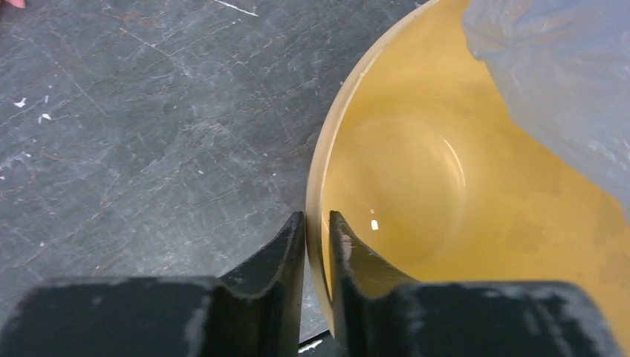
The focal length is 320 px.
As for the spot at (245, 331) and the spot at (229, 190), the farther away is the spot at (229, 190).
As for the spot at (47, 134) and the spot at (561, 215), the farther away is the spot at (47, 134).
As for the spot at (25, 146) and the spot at (608, 202), the farther away is the spot at (25, 146).
The distance of the spot at (561, 215) from the spot at (458, 64) is about 13.2 centimeters.
The straight-line distance between the spot at (47, 134) and the spot at (229, 190) is 18.6 centimeters.
In this image, the depth of the spot at (458, 64) is roughly 21.1 centimeters.
